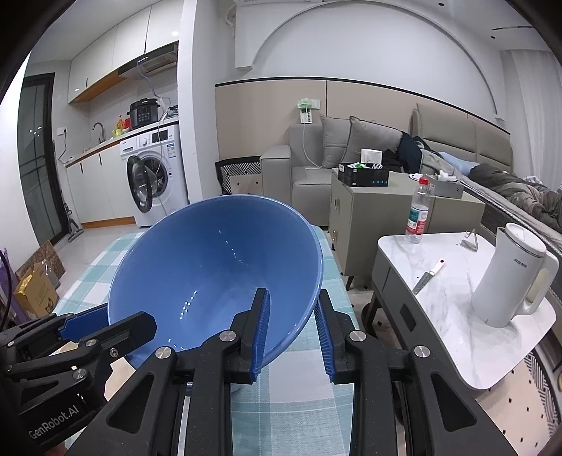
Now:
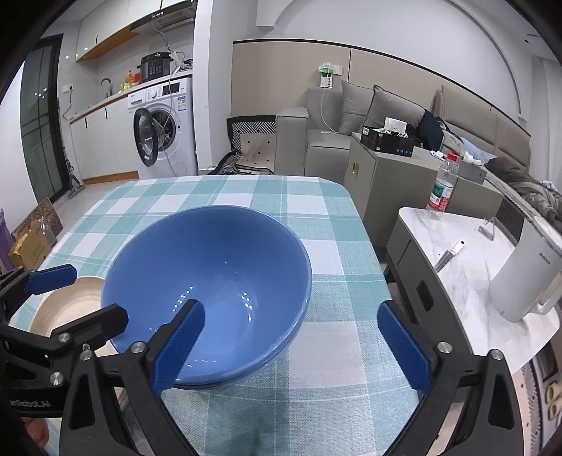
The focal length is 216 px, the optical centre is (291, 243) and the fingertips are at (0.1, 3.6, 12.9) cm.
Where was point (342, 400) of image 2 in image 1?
[313, 411]
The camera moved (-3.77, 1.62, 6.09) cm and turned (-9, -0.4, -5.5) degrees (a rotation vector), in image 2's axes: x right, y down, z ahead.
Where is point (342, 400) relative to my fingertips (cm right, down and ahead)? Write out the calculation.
In image 1: (313, 411)
Lens distortion: too large to triangulate
Depth ≈ 15.7 cm
Right of the camera ≈ 4.8 cm
Down from the camera ≈ 14.7 cm
Offset = (right, down, depth) - fingertips = (4.8, 14.7, 15.7) - (0.1, 3.6, 12.9) = (4.7, 11.1, 2.8) cm
If I closed now, would that point be between the fingertips? no
